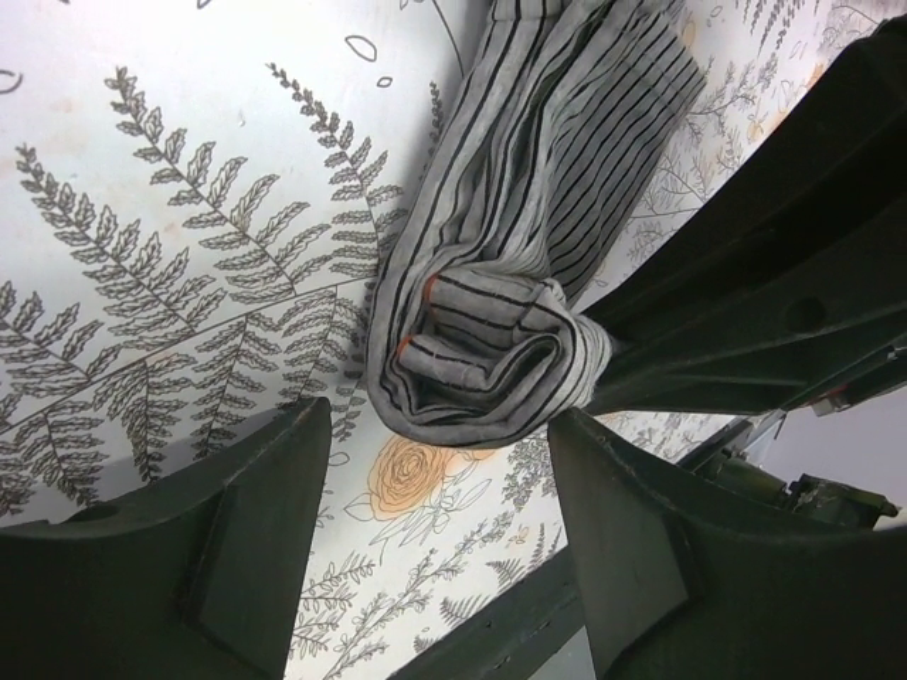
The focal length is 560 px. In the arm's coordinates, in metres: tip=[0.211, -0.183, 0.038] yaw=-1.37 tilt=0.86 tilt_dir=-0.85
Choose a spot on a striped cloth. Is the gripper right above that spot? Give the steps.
Striped cloth: pixel (577, 91)
Where the gripper would land: (437, 412)
Error right in the picture ≈ 0.062 m
Error up in the picture ≈ 0.076 m
Picture right, in the arm's axes = (cos(yaw), sin(yaw)) = (cos(-1.37), sin(-1.37)) = (0.199, -0.980)
Picture up, in the arm's axes = (-sin(yaw), cos(yaw)) = (0.980, 0.199)
Move = error right × picture right + error up × picture up = 0.062 × (0.199, -0.980) + 0.076 × (0.980, 0.199) = (0.087, -0.046) m
New position = tip + move = (0.211, -0.183) + (0.087, -0.046) = (0.298, -0.229) m
Distance to move = √(0.087² + (-0.046)²) = 0.098 m
Lined up (within 0.02 m)? 0.098 ≥ 0.02, so no
